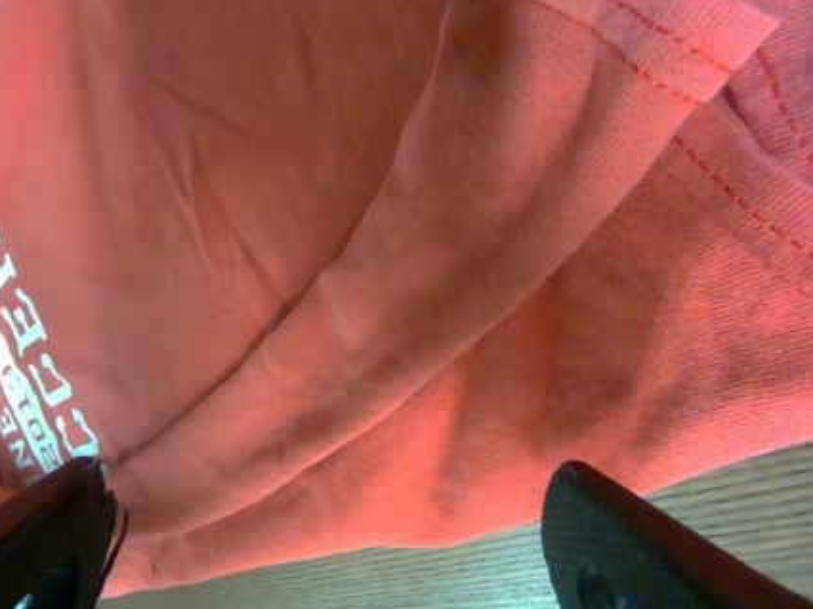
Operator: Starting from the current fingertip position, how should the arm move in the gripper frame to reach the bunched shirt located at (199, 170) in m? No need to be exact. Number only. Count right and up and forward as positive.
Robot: (-0.04, +0.01, +0.13)
